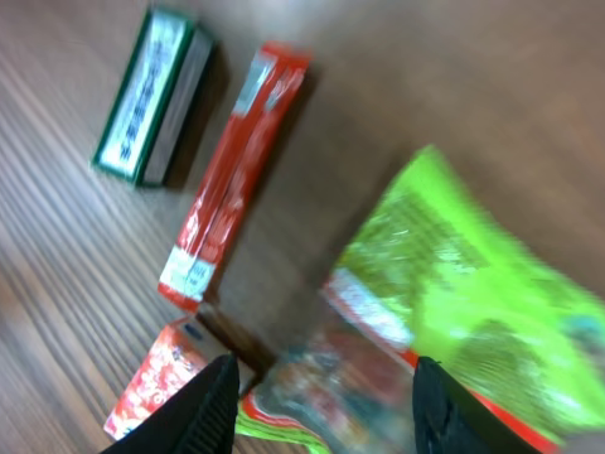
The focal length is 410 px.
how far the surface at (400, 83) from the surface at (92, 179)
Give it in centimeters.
19.5 centimeters
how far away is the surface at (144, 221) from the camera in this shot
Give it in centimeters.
25.2 centimeters
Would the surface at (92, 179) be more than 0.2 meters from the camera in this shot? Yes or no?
Yes
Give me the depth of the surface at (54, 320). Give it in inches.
10.7 inches
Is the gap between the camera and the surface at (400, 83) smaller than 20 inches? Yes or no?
Yes
